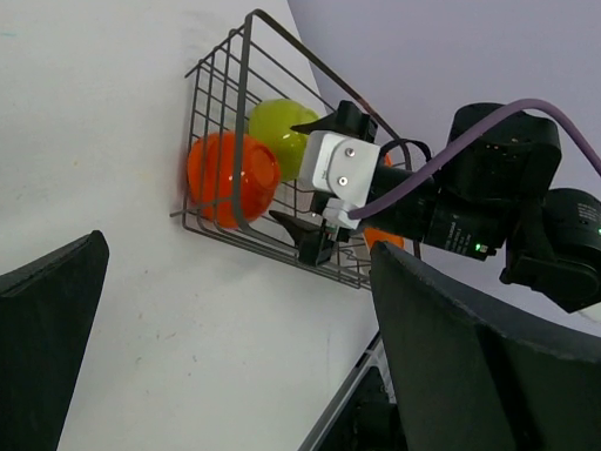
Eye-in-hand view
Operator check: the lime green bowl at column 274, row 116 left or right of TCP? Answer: right
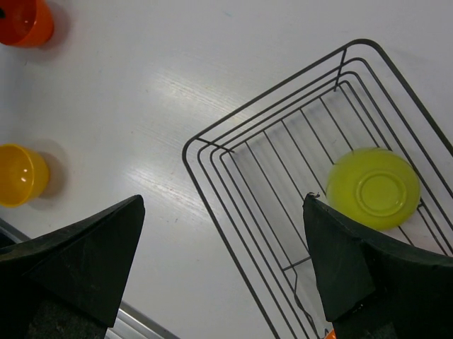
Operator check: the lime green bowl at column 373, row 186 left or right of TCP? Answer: right
